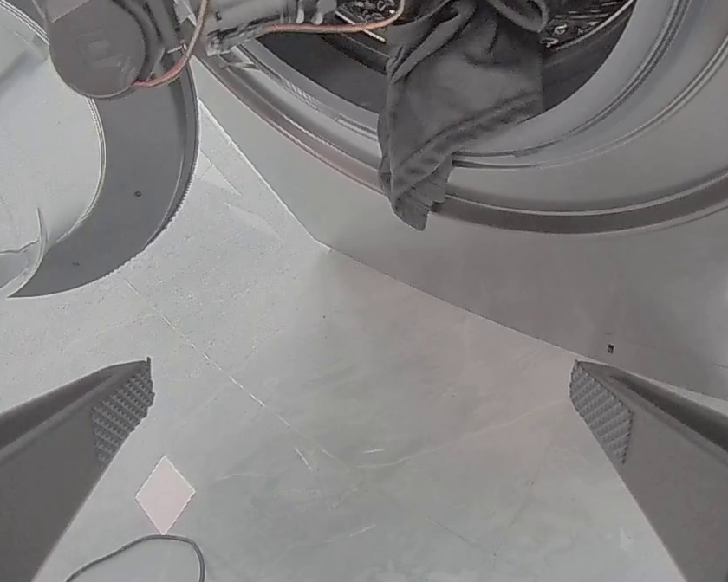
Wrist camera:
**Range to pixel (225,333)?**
About 0.685 meters

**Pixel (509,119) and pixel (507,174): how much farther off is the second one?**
About 0.039 meters

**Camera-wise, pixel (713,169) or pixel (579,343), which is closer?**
Pixel (713,169)

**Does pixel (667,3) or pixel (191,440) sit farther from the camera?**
Pixel (191,440)

